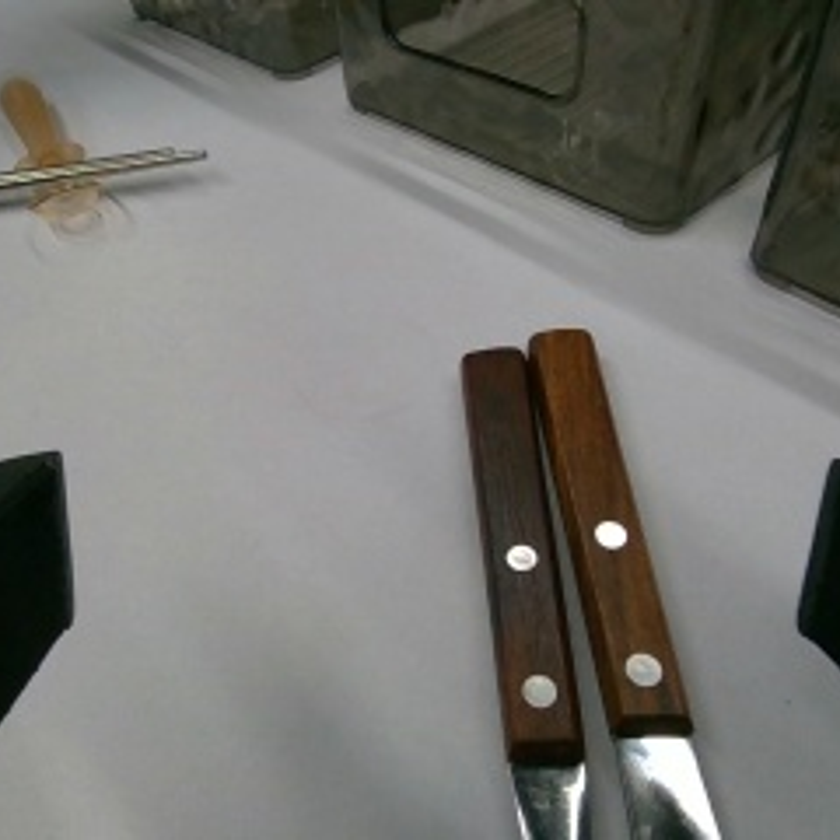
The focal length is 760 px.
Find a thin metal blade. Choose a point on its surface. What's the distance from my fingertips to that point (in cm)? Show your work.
Where the fingertips would meet: at (416, 464), depth ≈ 11.2 cm
Thin metal blade: at (670, 803), depth ≈ 11.9 cm
Forward = object depth - fingertip depth = 11.9 - 11.2 = 0.7 cm
Right of the fingertips ≈ 4.0 cm
Down from the fingertips ≈ 5.4 cm
Total distance = sqrt(forward^2 + right^2 + down^2) = sqrt(0.7^2 + 4.0^2 + 5.4^2) = 6.8 cm
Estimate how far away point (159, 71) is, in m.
0.355
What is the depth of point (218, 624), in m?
0.157
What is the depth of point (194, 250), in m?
0.250
